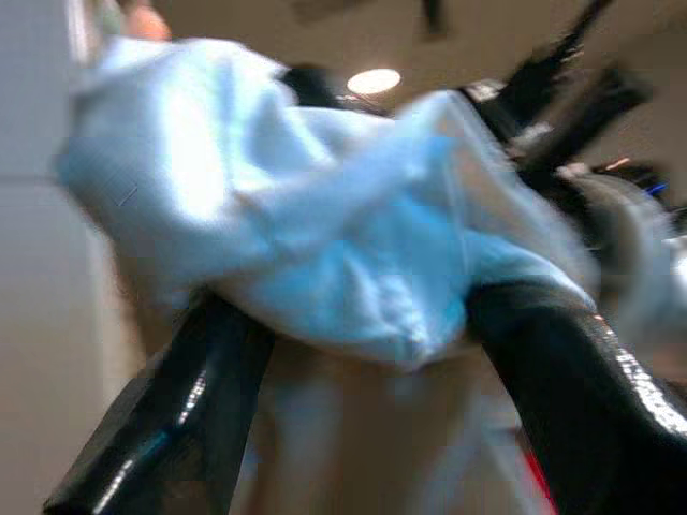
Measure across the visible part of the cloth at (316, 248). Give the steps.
Real size ~ 4.3 cm
Edge pixels: (294, 336), (352, 113)
Size in the image = sqrt((352 - 294)**2 + (336 - 113)**2) = 230 px
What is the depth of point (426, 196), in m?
0.080
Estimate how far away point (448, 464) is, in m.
0.099
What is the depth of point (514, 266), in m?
0.081
